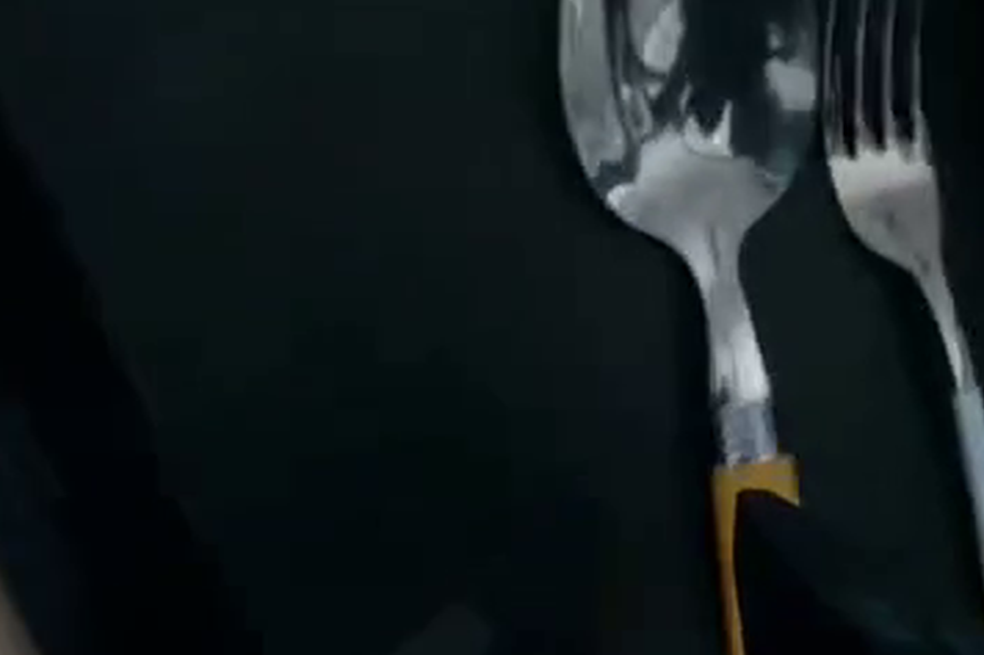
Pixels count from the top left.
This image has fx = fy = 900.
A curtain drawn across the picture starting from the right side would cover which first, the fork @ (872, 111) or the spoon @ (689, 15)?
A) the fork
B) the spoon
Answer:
A)
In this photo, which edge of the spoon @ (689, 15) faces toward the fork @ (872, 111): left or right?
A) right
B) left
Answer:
A)
